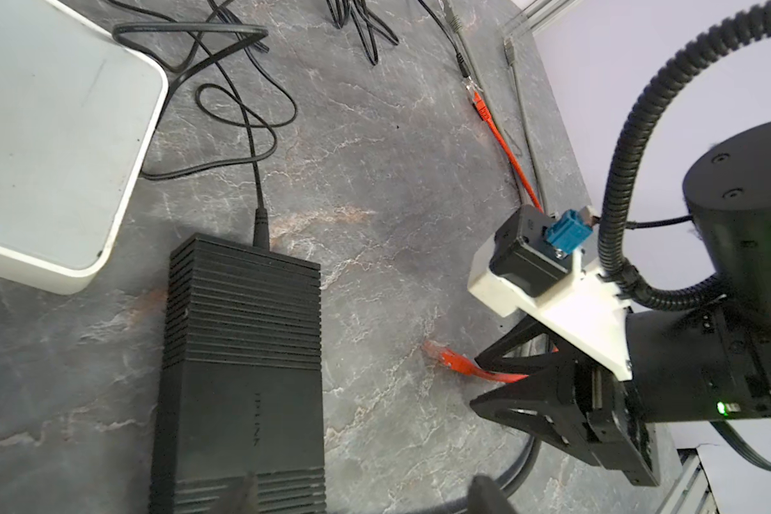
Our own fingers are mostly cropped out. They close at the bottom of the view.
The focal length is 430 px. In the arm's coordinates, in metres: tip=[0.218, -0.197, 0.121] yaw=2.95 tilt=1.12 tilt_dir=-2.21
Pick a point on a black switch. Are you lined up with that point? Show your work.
Black switch: at (243, 361)
Where the gripper would land if lowered vertically: (187, 508)
Offset right in the image ≈ 0.015 m
Offset up in the image ≈ 0.050 m
Image right, in the arm's axes = (cos(yaw), sin(yaw)) = (cos(2.95), sin(2.95)) = (-0.982, 0.190)
Image up, in the arm's axes = (-sin(yaw), cos(yaw)) = (-0.190, -0.982)
Move = offset right × image right + offset up × image up = 0.015 × (-0.982, 0.190) + 0.050 × (-0.190, -0.982) = (-0.024, -0.046) m
Target = tip + move = (0.218, -0.197) + (-0.024, -0.046) = (0.194, -0.243) m
Length of the move = √((-0.024)² + (-0.046)²) = 0.052 m
Lined up (within 0.02 m)? 0.052 ≥ 0.02, so no
